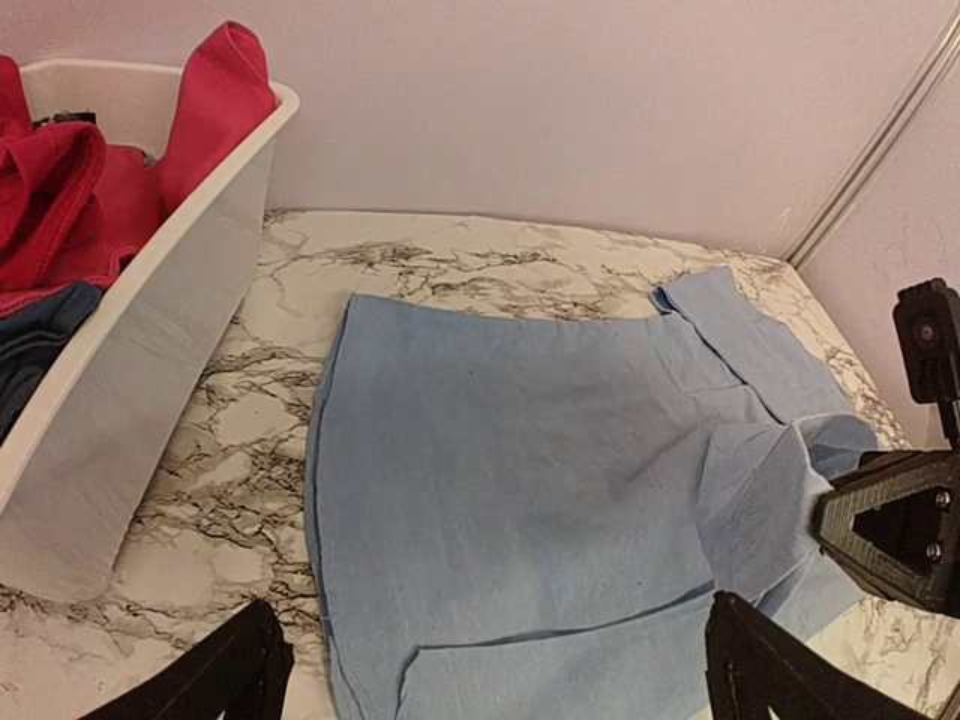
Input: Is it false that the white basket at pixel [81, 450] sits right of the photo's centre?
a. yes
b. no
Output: a. yes
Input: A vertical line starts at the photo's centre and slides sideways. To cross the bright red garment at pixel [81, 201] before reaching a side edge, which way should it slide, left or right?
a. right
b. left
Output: b. left
